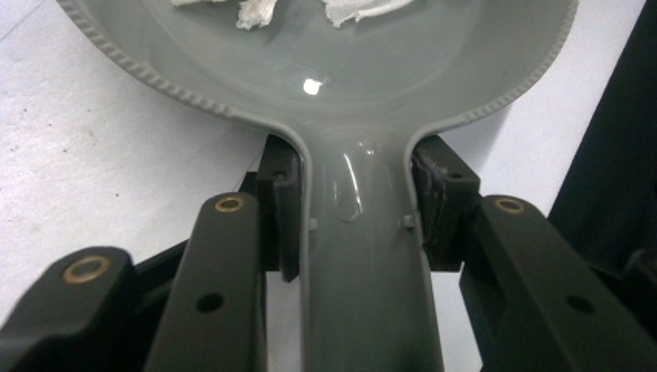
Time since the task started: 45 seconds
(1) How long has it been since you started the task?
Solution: 45 seconds
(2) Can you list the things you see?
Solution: A grey pan-like scoop, crumpled white scraps, black gripper fingers, a white surface
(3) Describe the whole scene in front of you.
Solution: My black gripper fingers are on either side of the handle of a shiny grey scoop or pan with a ridged rim. A few crumpled white scraps that look like paper lie in it, near the top of the view. Beneath is a white surface with some small dark specks, and there is a dark area on the right.
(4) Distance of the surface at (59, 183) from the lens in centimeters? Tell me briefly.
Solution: That's 10.7 cm.
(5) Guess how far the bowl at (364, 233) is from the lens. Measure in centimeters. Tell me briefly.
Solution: 8.7 cm, roughly.
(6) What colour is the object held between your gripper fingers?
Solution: Grey
